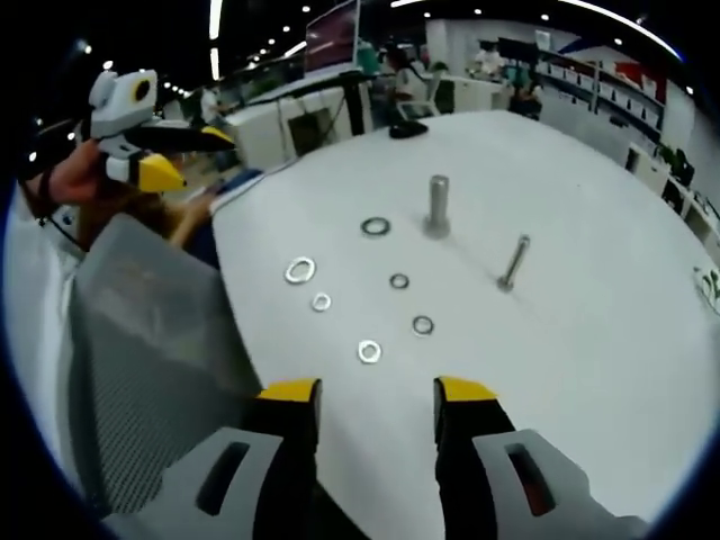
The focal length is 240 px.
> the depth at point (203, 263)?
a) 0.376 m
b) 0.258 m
b
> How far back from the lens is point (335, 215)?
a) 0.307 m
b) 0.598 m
a
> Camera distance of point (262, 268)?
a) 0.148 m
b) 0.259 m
b
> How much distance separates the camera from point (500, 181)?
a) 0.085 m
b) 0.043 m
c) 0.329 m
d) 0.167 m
c
